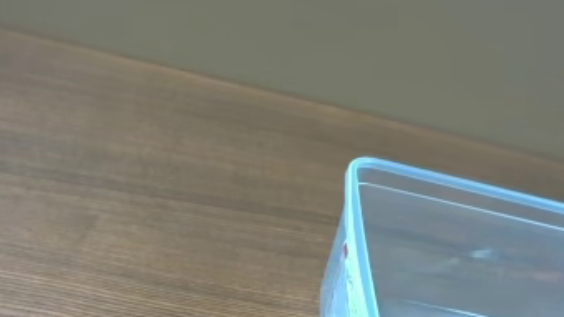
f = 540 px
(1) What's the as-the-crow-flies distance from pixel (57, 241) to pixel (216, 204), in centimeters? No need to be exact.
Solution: That's roughly 12 cm.
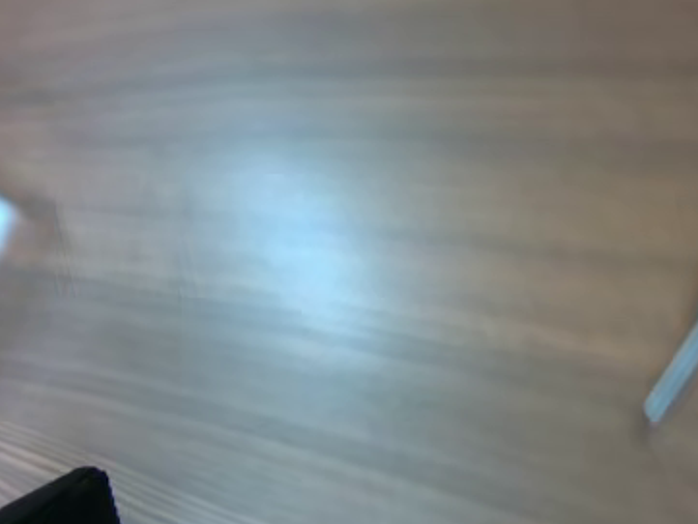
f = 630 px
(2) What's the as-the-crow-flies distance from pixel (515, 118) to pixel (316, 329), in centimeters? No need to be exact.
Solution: That's roughly 17 cm.
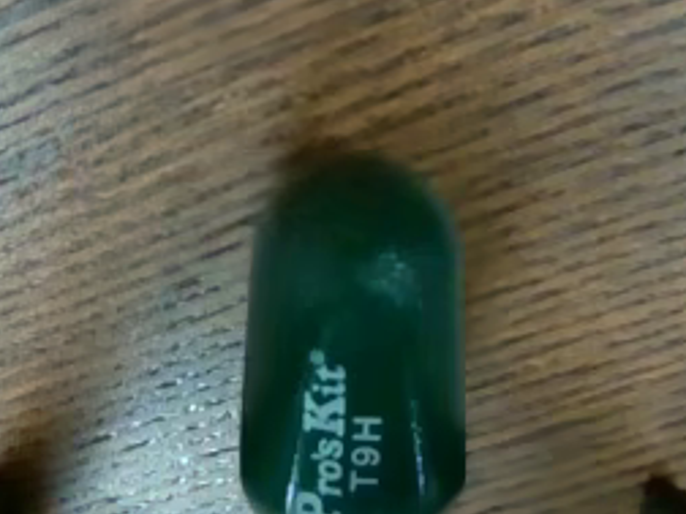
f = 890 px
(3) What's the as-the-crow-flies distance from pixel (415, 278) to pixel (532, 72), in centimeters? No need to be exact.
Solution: That's roughly 2 cm.
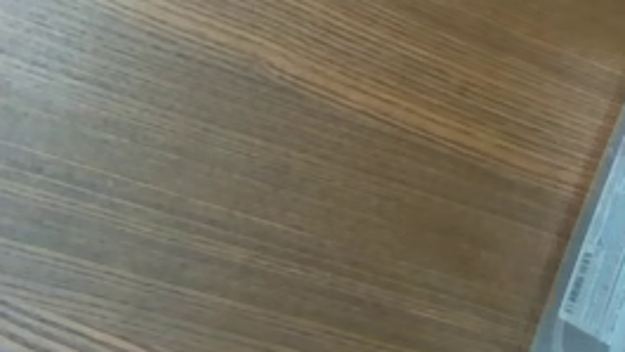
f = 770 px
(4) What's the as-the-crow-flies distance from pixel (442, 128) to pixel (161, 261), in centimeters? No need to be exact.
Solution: That's roughly 13 cm.
